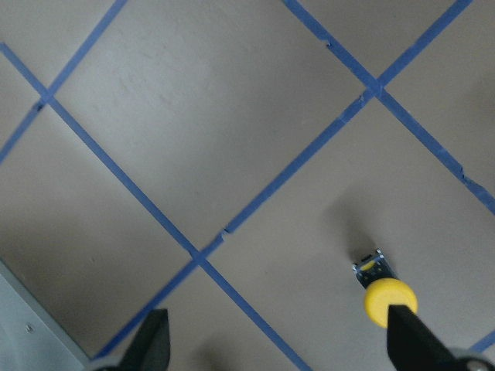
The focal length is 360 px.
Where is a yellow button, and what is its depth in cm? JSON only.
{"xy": [385, 291], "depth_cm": 28.3}
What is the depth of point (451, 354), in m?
0.112
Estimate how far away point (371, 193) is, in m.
0.335
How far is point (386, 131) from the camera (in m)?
0.325
